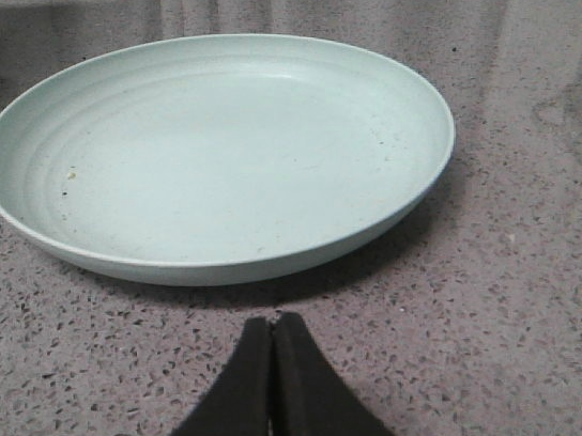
The range from the camera to pixel x=540, y=66 is 33.8 centimetres.
Between pixel x=213, y=248 and pixel x=274, y=48, the object deeper in the scene is pixel x=274, y=48.
The range from the camera to pixel x=151, y=332 is 17.4 centimetres.
